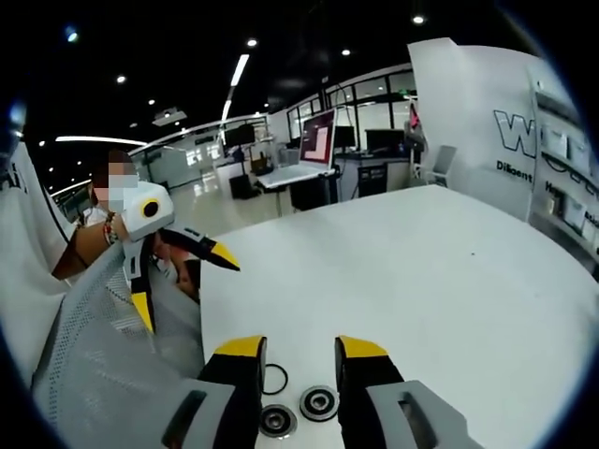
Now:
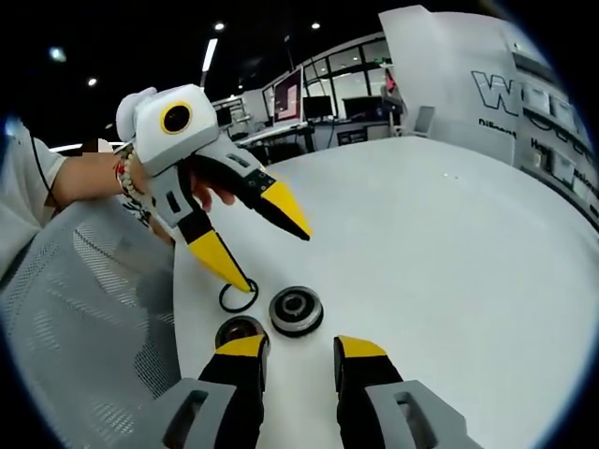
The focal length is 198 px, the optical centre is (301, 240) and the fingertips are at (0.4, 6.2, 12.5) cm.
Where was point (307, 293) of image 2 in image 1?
[328, 391]
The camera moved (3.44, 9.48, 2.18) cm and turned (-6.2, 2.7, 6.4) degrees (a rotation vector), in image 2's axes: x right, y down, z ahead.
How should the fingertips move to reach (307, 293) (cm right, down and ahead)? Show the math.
Same point in image 1: (328, 391)
Lens distortion: too large to triangulate
Estimated depth ≈ 15.7 cm
Right of the camera = (x - centre x) * depth / focal length = (307 - 301) * 15.7 / 198 = 0.5 cm
Down from the camera = (y - centre y) * depth / focal length = (293 - 240) * 15.7 / 198 = 4.2 cm
From the fingertips = (right, down, depth) - fingertips = (0.5, 4.2, 15.7) - (0.4, 6.2, 12.5) = (0.1, -2.0, 3.2) cm
Between the fingers? no
